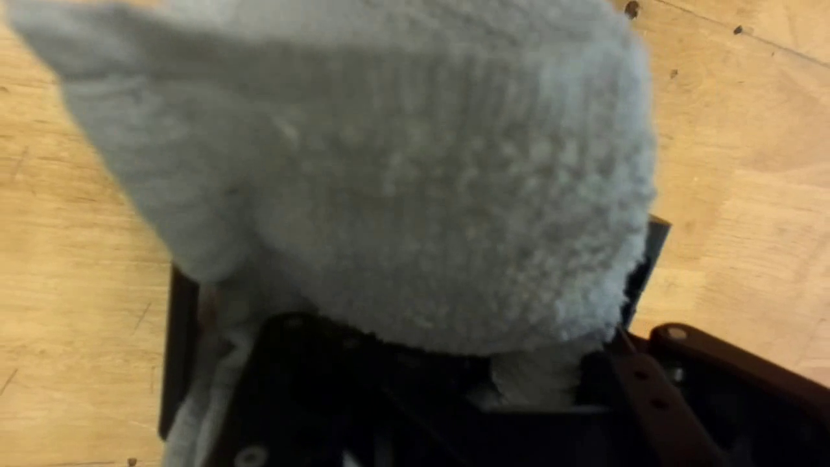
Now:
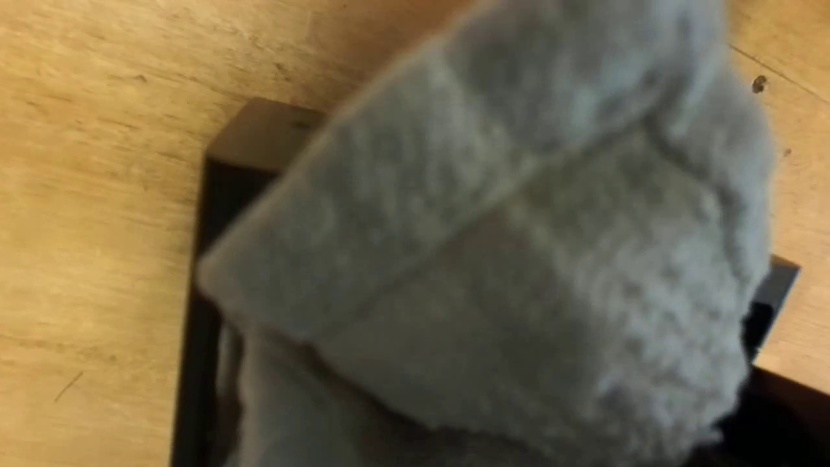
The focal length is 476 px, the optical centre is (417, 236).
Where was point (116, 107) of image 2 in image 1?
out of view
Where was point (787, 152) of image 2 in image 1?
[673, 73]
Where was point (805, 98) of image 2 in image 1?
[683, 18]
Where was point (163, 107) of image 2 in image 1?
[32, 112]
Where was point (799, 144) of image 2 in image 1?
[685, 64]
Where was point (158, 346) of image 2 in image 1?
[84, 336]
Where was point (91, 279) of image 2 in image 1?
[3, 283]
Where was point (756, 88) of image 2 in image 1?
[630, 14]
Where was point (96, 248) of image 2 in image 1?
[1, 253]
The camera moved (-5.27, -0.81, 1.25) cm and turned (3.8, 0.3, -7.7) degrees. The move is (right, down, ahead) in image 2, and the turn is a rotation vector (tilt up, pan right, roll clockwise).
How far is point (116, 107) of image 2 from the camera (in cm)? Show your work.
In image 1: out of view, so can't triangulate
Depth: about 18.3 cm
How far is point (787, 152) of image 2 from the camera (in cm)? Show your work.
In image 1: (673, 73)
Lens distortion: small
Without the rotation = (673, 73) rotated by (-3.8, -0.3, 7.7) degrees = (682, 142)
Shift in x = 682 - 787 = -105 px
Pixels from centre = 682 - 417 = 265 px
Depth = (focal length * move right - pixels from centre * move ahead) / shift = (476 * (-5.27) - 265 * 1.25) / (-105) = (-2508.52 - 331.25) / (-105) = -2839.77 / (-105) = 27.0 cm
